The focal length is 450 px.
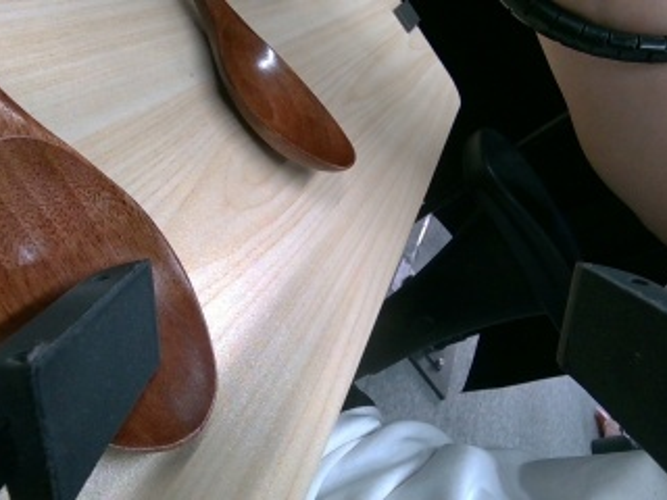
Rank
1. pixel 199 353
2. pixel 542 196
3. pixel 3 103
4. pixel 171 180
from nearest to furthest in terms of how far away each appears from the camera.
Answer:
pixel 3 103 < pixel 199 353 < pixel 171 180 < pixel 542 196

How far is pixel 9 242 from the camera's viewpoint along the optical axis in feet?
0.222

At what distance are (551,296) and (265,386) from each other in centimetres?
26.6

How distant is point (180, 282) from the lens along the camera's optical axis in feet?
0.302

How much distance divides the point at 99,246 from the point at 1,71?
0.058m

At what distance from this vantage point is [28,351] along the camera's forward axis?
0.172 feet

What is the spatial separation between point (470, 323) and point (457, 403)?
1104mm

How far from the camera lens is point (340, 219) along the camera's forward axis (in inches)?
7.10

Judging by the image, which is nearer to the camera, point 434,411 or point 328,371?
point 328,371

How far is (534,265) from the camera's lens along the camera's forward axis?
319 millimetres

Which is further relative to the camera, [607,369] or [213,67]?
[213,67]

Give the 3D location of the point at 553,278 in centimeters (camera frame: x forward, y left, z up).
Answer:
(31.8, -15.3, -2.0)

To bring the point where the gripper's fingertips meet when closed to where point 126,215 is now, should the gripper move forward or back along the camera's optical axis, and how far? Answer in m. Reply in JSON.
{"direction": "back", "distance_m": 0.031}

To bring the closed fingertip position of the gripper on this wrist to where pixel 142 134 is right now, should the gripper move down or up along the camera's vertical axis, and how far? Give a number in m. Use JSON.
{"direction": "up", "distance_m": 0.040}

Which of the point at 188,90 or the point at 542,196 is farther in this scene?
the point at 542,196

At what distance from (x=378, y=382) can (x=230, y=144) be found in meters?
1.072

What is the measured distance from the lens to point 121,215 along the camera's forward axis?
83 millimetres

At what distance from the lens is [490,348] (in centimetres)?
109.2

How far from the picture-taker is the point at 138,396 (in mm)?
78

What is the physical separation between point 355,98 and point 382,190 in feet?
0.178

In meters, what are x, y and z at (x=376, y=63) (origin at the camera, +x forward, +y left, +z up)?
(0.277, -0.026, 0.114)

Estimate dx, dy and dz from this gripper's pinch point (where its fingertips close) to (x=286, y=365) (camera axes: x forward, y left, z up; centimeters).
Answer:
(1.6, 2.0, -2.6)

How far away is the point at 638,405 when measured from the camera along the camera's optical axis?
0.079 meters

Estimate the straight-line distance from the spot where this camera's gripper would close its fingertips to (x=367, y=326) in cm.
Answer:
5.6

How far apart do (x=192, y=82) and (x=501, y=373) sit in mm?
1026

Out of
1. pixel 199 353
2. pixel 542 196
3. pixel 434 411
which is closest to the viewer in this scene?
pixel 199 353

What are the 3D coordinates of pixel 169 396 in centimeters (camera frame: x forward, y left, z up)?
(8.5, 3.1, -2.8)
